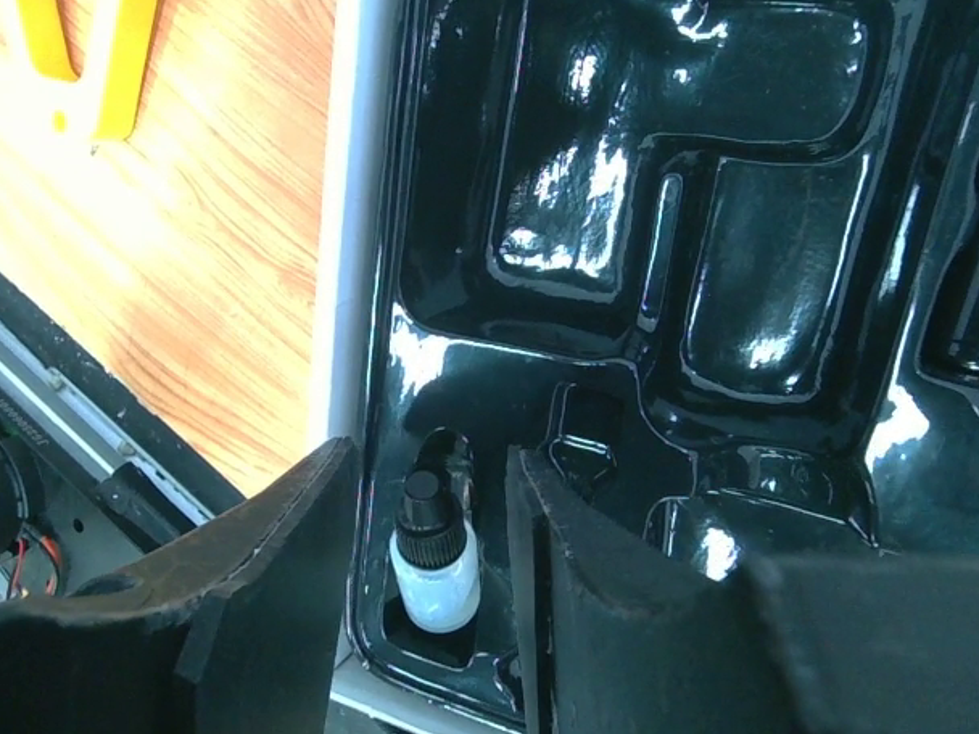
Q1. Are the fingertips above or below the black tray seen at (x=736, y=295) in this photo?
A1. below

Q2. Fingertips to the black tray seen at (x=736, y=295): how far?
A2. 0.072 meters

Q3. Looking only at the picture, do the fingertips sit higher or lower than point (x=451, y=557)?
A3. higher

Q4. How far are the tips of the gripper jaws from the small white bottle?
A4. 0.025 meters

